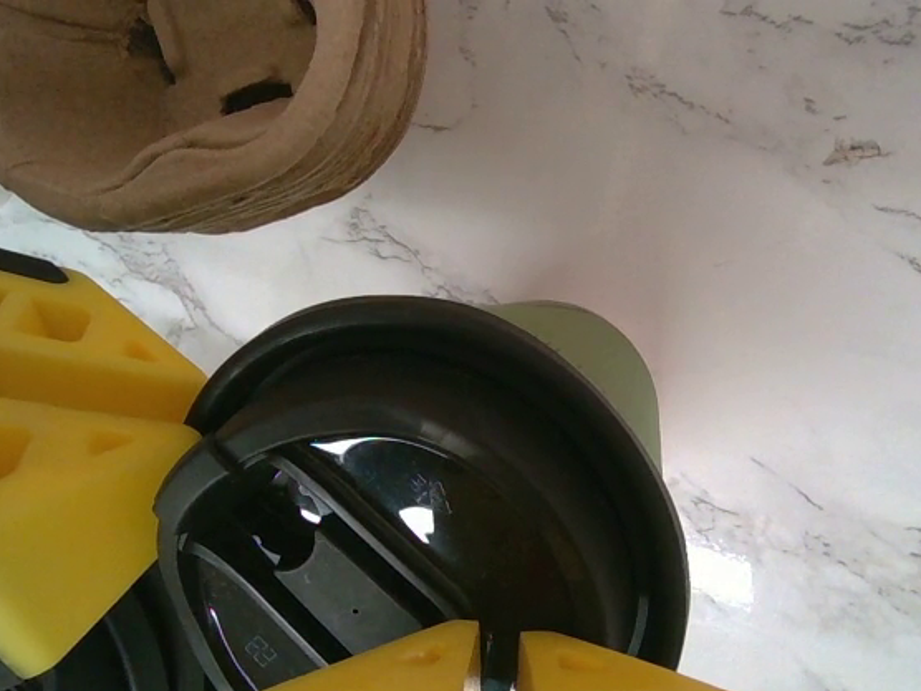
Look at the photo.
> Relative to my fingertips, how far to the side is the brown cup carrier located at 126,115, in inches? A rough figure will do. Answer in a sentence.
Seen from the wrist camera, the brown cup carrier located at 126,115 is offset from the fingertips by 4 in left.
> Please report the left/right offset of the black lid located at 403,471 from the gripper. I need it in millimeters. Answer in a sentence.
For the fingers to line up with the black lid located at 403,471, the hand should shift 14 mm left.
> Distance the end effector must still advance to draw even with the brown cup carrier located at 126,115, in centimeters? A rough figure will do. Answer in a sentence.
Counting only the direction the gripper points, the brown cup carrier located at 126,115 is ahead of the jaw tips by 12 cm.
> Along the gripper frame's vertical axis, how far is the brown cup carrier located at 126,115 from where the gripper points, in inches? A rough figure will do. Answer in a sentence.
In the end effector's frame, the vertical correction needed to align with the brown cup carrier located at 126,115 is 3 in up.
